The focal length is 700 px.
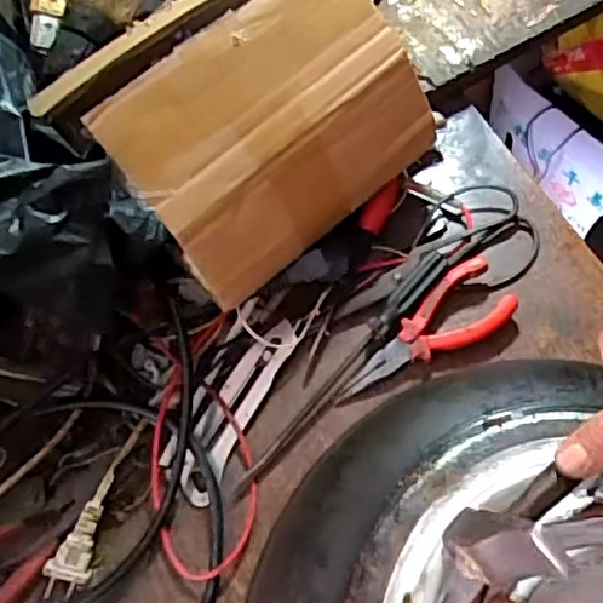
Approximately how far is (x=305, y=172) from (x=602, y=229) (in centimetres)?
66.2

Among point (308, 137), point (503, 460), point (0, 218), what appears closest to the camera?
point (503, 460)

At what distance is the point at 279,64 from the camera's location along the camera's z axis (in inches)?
17.19

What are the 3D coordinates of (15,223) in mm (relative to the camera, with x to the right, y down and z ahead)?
(-155, -45, 399)

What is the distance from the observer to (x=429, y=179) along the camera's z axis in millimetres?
578

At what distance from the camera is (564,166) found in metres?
1.228

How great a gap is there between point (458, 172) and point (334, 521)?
319mm

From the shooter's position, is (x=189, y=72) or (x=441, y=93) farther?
(x=441, y=93)

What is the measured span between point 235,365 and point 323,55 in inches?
9.02

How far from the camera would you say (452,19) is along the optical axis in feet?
1.965

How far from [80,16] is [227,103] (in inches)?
9.77

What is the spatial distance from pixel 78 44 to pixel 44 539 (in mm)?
385

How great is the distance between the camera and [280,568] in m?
0.392

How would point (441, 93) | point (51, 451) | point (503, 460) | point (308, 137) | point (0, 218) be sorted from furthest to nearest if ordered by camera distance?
point (441, 93) → point (51, 451) → point (308, 137) → point (0, 218) → point (503, 460)

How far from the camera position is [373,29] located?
1.480 feet

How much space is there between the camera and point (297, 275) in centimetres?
50.7

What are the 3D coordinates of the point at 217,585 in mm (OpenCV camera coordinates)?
(-49, 173, 476)

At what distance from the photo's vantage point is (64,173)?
40.2 cm

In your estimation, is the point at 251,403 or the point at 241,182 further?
the point at 251,403

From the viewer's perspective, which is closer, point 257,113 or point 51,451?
point 257,113

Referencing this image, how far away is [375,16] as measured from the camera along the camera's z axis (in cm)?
45.1

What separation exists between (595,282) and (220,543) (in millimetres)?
325

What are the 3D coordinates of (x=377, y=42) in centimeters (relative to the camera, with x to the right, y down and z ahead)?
(5.1, -17.6, 45.1)
